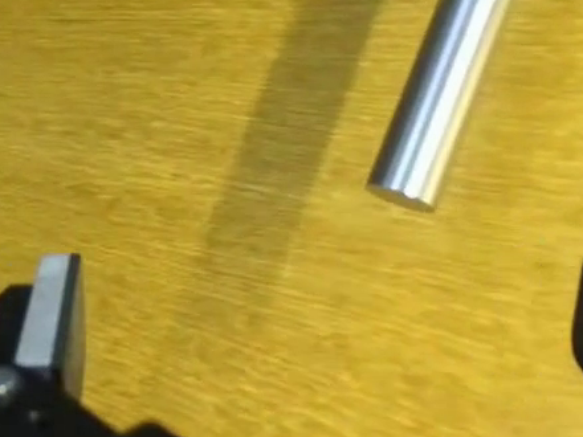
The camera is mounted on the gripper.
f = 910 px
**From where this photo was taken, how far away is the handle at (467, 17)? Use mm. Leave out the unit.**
244

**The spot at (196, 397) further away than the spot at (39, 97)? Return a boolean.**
false

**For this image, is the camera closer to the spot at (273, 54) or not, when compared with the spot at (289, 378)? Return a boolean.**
false

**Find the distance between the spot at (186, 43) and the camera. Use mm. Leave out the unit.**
410

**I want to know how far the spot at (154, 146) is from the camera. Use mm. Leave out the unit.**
397

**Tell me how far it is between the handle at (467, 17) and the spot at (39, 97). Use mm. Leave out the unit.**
291

